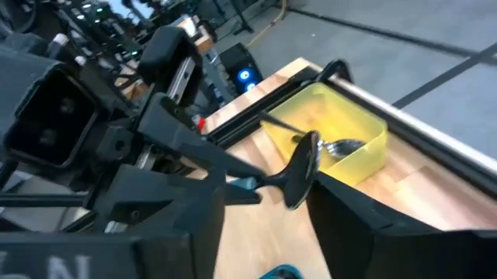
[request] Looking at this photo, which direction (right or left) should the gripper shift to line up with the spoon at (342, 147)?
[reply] Right.
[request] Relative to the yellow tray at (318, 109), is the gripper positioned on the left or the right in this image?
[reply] Left.
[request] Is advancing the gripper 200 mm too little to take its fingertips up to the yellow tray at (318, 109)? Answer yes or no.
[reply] Yes.
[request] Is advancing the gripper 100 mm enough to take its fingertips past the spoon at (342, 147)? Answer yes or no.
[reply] No.
